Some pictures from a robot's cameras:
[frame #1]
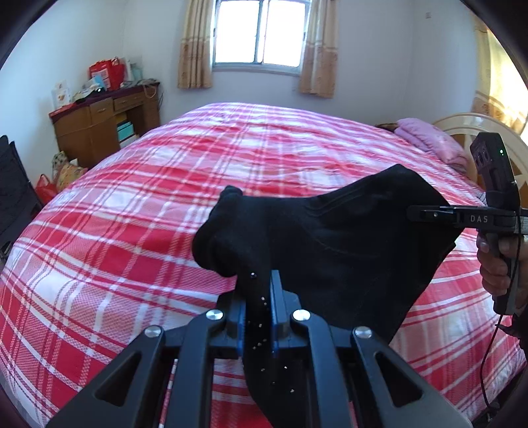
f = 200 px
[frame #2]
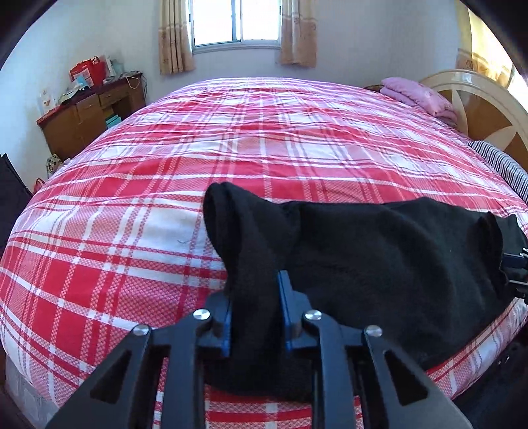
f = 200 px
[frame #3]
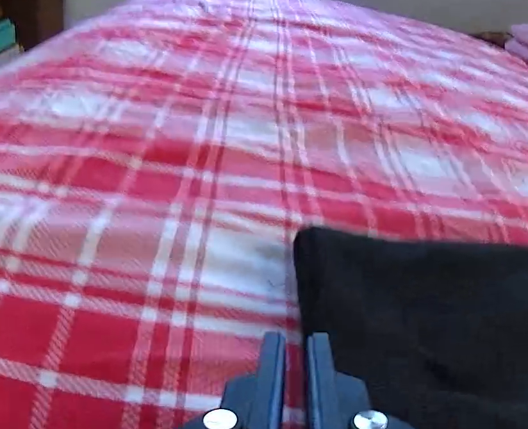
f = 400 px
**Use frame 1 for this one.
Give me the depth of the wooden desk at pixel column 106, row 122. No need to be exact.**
Around 44 inches.

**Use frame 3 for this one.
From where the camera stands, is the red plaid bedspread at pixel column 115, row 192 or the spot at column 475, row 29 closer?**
The red plaid bedspread at pixel column 115, row 192.

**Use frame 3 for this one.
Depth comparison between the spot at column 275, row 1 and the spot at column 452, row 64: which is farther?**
The spot at column 275, row 1, I'd say.

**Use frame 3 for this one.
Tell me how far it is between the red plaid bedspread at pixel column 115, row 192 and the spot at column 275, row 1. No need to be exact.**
That's roughly 42 inches.

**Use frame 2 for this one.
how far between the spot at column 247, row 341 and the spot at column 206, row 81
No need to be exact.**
56 inches or so.

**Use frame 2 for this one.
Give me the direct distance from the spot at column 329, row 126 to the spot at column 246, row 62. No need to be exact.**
That's roughly 80 inches.

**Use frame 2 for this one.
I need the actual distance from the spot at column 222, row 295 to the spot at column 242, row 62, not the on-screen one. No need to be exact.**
Looks like 92 inches.

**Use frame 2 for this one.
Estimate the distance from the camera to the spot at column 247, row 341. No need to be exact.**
That's 4 inches.

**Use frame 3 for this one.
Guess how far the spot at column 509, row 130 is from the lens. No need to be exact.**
20 inches, roughly.

